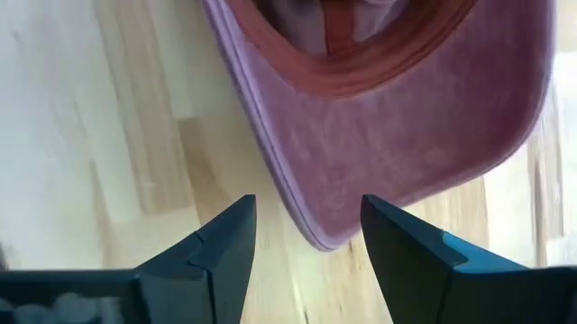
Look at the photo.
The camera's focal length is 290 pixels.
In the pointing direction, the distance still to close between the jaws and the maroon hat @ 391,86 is 0.068 meters.
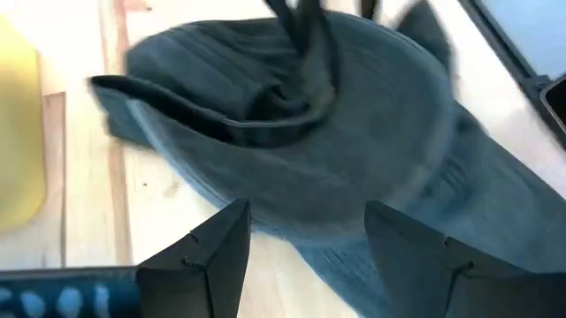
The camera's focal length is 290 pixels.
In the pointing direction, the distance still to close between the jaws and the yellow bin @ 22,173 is 0.078 meters.
